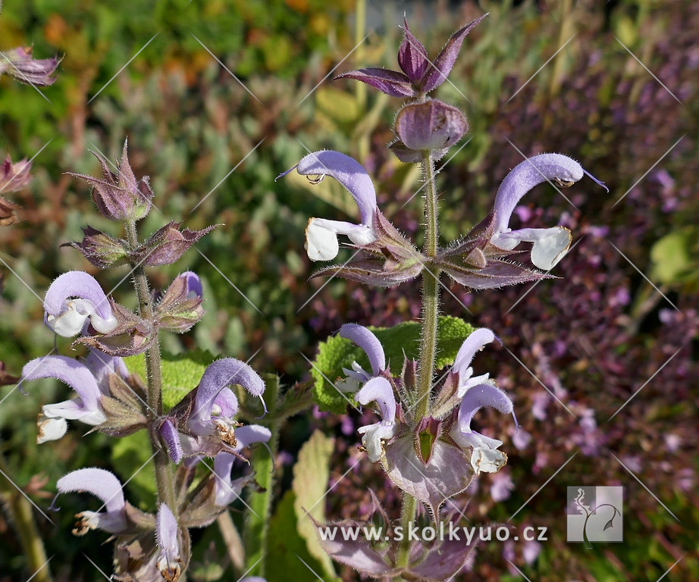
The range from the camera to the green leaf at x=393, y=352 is 27.9 cm.
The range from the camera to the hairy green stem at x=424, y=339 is 25.1 cm.
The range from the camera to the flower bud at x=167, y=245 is 24.1 cm.
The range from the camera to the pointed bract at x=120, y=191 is 24.0 cm.
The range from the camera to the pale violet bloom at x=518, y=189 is 24.9 cm.
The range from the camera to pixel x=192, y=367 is 30.0 cm.
